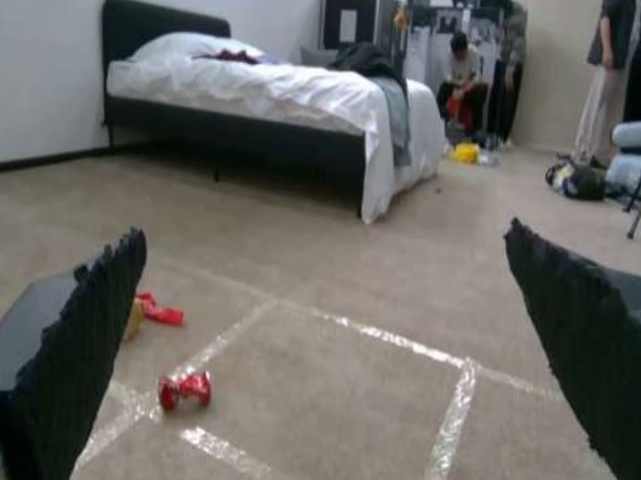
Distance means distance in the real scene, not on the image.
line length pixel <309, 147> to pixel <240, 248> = 81.3 cm
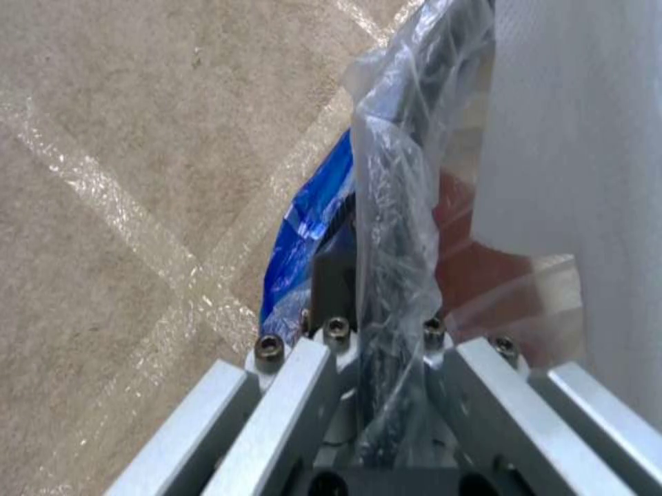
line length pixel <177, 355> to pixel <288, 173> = 24.4 cm
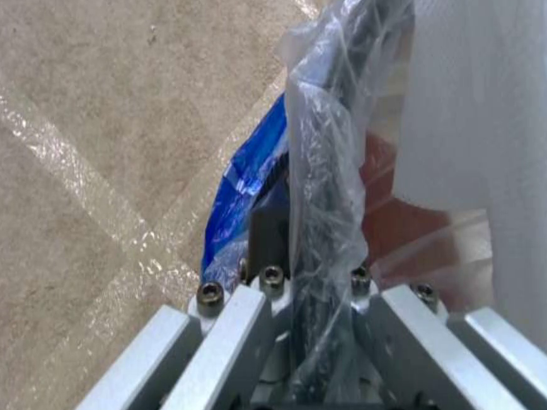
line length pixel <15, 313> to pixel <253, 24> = 52.4 cm
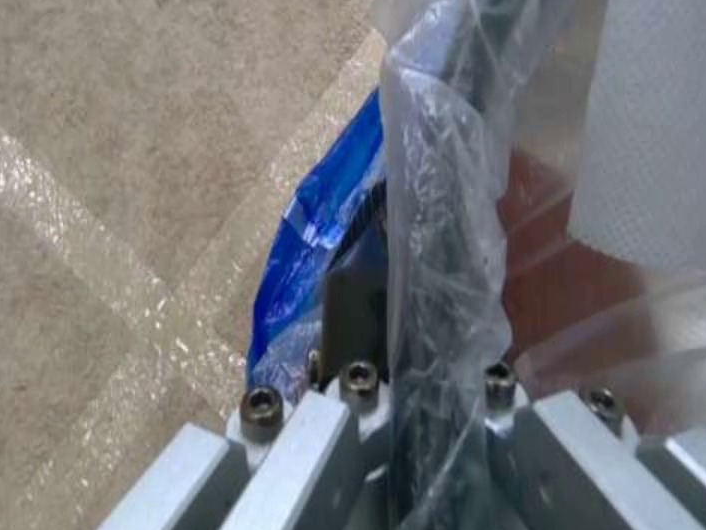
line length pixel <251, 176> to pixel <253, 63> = 11.5 cm
